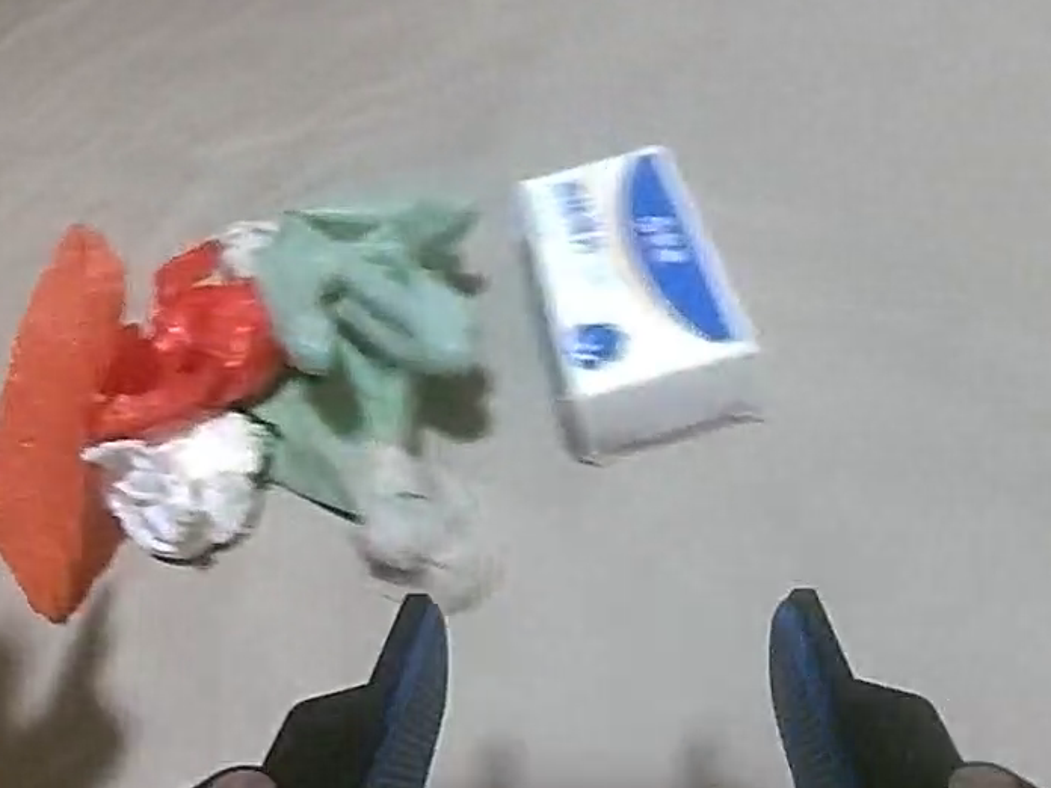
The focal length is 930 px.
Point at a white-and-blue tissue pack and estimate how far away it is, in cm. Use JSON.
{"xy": [639, 290], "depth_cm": 28.0}
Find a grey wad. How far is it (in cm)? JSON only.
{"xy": [435, 535], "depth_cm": 25.4}
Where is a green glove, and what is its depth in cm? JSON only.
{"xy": [366, 298], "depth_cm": 27.9}
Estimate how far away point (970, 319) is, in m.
0.285
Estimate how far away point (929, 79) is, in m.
0.366
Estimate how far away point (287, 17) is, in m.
0.544
